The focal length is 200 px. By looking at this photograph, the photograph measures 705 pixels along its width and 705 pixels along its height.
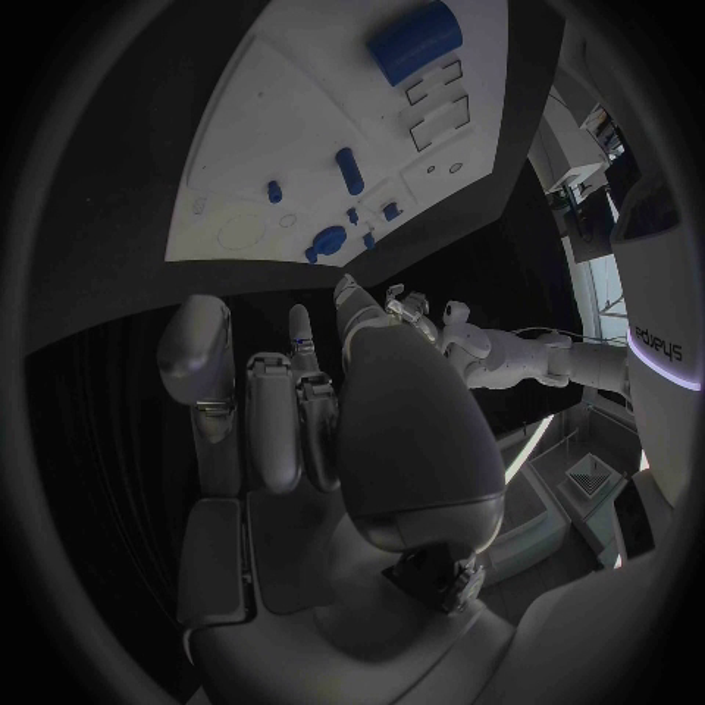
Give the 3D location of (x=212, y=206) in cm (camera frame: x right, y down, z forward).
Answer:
(-13.9, -11.9, 15.2)

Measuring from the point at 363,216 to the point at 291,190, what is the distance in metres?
0.16

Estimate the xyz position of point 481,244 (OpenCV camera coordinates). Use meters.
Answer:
(0.840, -0.543, 1.010)

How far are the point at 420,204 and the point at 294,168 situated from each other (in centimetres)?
26.7

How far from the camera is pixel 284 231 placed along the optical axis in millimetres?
255

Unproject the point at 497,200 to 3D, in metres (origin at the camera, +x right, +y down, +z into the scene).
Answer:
(0.406, -0.330, 0.385)

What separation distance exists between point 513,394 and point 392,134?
140.2 centimetres

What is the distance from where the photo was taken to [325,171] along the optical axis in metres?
0.17

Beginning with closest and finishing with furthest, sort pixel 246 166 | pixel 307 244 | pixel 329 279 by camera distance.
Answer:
1. pixel 246 166
2. pixel 307 244
3. pixel 329 279

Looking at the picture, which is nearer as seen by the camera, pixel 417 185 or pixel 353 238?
pixel 417 185

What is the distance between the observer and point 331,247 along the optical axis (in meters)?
0.32

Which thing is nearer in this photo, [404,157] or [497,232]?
[404,157]

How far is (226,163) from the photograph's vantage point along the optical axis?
0.11 m

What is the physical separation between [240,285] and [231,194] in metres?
0.22

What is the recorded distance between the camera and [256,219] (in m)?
0.20

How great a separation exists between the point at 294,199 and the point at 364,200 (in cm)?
11.1

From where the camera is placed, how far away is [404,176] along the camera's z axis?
229 millimetres

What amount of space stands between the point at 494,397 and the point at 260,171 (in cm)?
139.6

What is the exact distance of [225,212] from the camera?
6.65 inches

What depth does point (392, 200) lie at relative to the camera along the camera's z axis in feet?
0.90

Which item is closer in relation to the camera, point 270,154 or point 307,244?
point 270,154

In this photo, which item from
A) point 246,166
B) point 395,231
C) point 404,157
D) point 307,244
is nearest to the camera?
point 246,166

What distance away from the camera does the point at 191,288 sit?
257 millimetres
